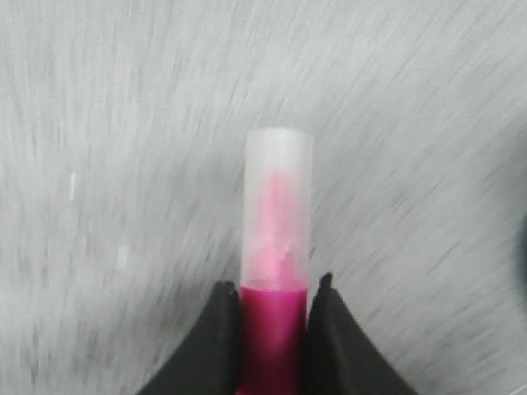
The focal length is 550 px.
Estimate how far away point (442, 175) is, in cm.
23.7
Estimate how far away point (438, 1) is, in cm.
26.7
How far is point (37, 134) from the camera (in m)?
0.241
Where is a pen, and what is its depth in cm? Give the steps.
Pixel: (274, 260)
Edges: (239, 294), (305, 297)
Size in pixels = √((305 − 239)² + (297 − 294)²) = 66 px
Actual size ≈ 1.3 cm
Depth = focal length × actual size ÷ size in pixels = 550 × 1.3 ÷ 66 = 10.8 cm
